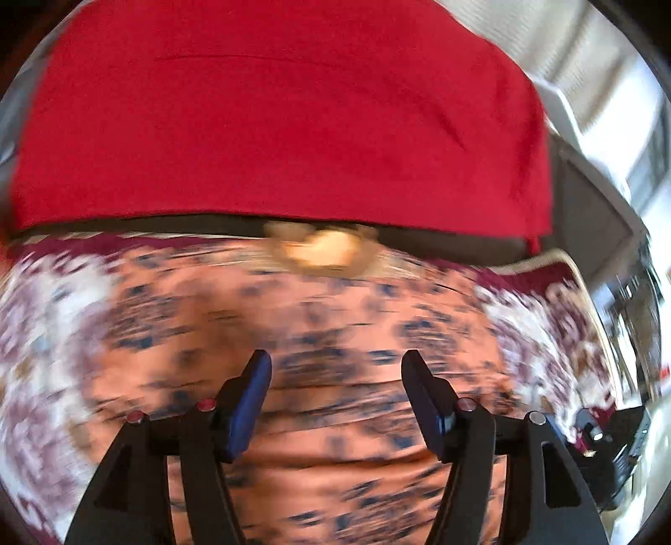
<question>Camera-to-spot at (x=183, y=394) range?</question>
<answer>174 mm.</answer>
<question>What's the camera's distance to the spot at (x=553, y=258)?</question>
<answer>499 mm or so.</answer>
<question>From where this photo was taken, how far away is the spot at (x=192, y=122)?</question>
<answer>The camera is 269 mm from the spot at (x=192, y=122).</answer>
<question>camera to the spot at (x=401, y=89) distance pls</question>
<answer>Roughly 331 mm from the viewpoint.</answer>
